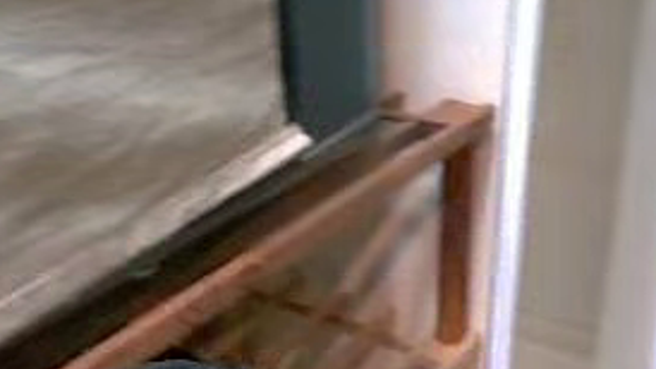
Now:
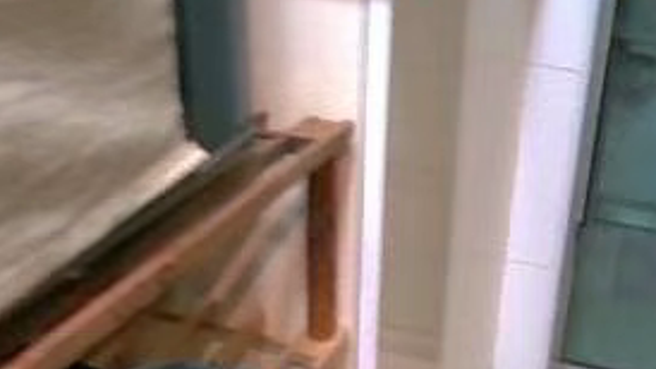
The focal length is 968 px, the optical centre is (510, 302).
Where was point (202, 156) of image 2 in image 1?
[305, 142]
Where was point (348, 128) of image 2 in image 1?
[488, 112]
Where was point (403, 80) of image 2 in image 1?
[554, 59]
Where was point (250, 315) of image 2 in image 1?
[379, 310]
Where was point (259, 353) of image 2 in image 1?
[388, 352]
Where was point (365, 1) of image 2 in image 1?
out of view
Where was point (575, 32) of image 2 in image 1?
out of view
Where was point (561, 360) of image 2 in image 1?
out of view
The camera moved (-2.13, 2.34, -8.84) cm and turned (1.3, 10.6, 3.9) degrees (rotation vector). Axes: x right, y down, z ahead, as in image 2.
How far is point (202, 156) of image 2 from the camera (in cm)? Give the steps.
Same point in image 1: (305, 142)
Lens distortion: small
With the camera's turn undone = (305, 142) rotated by (-1.3, -10.6, -3.9) degrees = (99, 177)
Parallax in x = 99 − 202 = -103 px
Pixels from centre = 99 − 510 = -411 px
Depth = (focal length × move right − pixels from centre × move ahead) ÷ parallax = (968 × (-2.13) − (-411) × (-8.84)) ÷ (-103) = (-2061.84 − 3633.24) ÷ (-103) = -5695.08 ÷ (-103) = 55.3 cm
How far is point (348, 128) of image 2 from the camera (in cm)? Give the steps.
Same point in image 1: (488, 112)
Lens distortion: small
With the camera's turn undone = (488, 112) rotated by (-1.3, -10.6, -3.9) degrees = (294, 139)
Parallax in x = 294 − 348 = -54 px
Pixels from centre = 294 − 510 = -216 px
Depth = (focal length × move right − pixels from centre × move ahead) ÷ parallax = (968 × (-2.13) − (-216) × (-8.84)) ÷ (-54) = (-2061.84 − 1909.44) ÷ (-54) = -3971.28 ÷ (-54) = 73.5 cm
